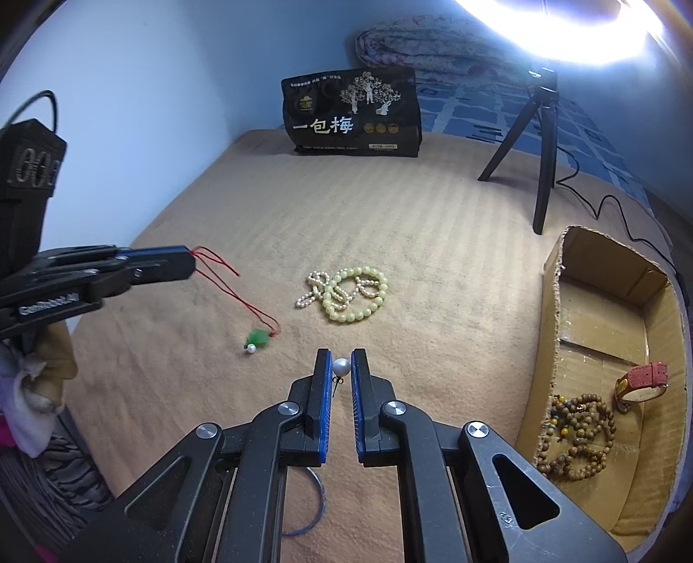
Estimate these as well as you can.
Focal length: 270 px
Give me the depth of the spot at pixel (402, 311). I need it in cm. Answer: 23.1 cm.
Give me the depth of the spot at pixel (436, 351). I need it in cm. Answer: 20.1 cm.
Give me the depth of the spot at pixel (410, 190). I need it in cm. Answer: 33.4 cm.
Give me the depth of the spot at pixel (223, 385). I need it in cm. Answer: 22.0 cm.
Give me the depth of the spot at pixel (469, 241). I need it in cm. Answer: 26.3 cm.
